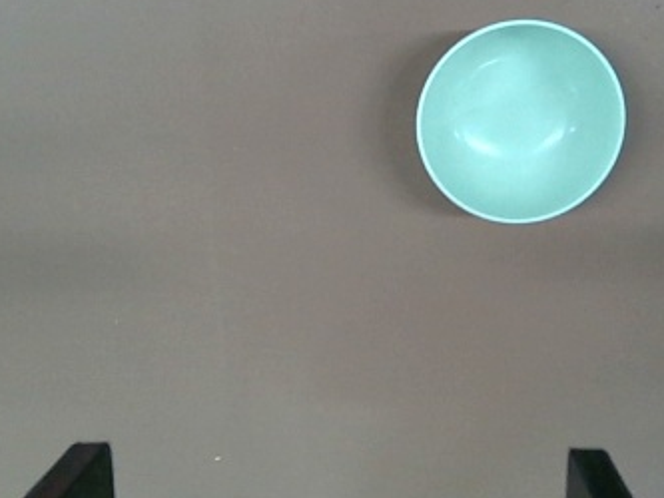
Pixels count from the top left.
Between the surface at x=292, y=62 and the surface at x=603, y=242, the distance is 0.27 meters.
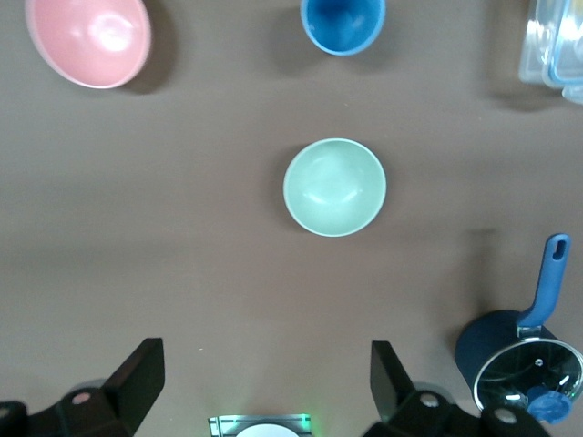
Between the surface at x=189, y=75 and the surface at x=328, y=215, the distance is 0.27 meters.
